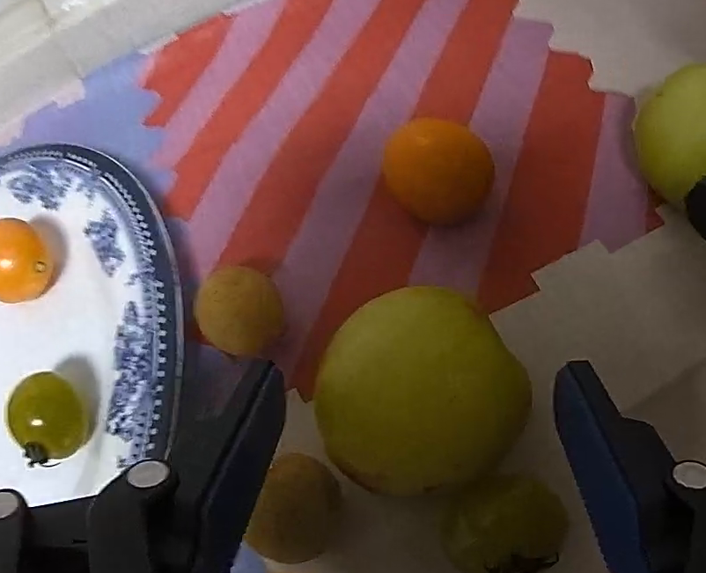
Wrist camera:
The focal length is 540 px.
The camera sees the spot at pixel (685,138) at a depth of 0.132 metres.
In camera coordinates, the plate at (144,330) has a depth of 0.161 metres.
In this image, the depth of the small brown fruit at (294,506) is roughly 0.122 metres.
The z-distance from the camera to the small green tomato at (505,528) is 0.106 metres.
